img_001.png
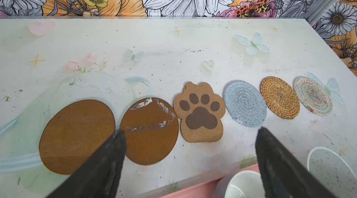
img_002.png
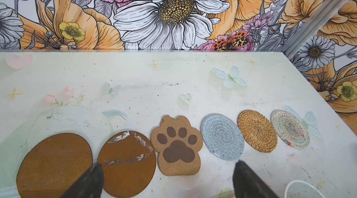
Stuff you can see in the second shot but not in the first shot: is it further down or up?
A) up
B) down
A) up
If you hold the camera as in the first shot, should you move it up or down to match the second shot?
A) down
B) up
B) up
